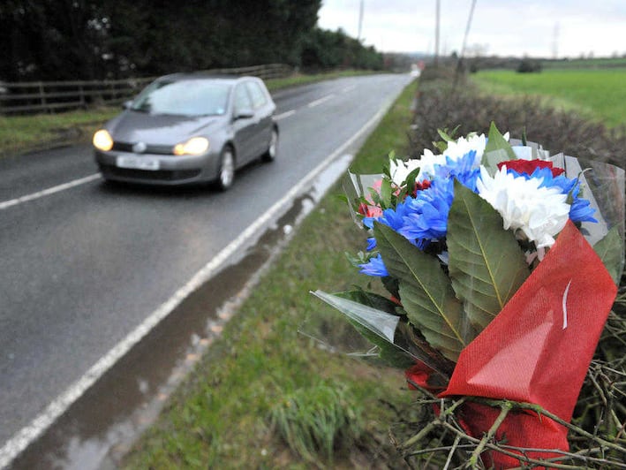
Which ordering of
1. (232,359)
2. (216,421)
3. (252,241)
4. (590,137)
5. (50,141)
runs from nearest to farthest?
(216,421) → (232,359) → (590,137) → (252,241) → (50,141)

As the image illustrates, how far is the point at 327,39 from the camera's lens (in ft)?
188

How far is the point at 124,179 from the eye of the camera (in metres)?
7.85

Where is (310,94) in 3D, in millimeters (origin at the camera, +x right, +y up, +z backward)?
(-136, 7146, -27734)

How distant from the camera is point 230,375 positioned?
3.53 meters

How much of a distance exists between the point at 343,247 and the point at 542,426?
4.97 metres

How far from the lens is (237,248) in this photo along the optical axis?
6137 millimetres

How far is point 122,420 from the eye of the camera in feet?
10.7

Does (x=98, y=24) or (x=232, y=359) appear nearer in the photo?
(x=232, y=359)

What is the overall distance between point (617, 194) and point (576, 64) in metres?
68.7

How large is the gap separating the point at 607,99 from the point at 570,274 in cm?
2348

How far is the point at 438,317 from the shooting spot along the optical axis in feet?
3.53

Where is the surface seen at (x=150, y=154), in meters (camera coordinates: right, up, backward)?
(-2.30, 1.14, -7.66)

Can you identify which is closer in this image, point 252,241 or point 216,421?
point 216,421

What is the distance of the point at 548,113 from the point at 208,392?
15.8 ft

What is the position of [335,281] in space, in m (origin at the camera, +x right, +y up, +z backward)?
(0.20, -0.43, -4.98)

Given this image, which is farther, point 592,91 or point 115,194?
point 592,91

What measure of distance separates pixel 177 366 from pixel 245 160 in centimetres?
593

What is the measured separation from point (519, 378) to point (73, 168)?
9.80m

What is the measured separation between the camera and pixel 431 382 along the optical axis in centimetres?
116

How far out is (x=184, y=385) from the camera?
11.5ft

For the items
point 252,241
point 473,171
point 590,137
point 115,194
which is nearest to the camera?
point 473,171

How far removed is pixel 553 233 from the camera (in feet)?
3.33
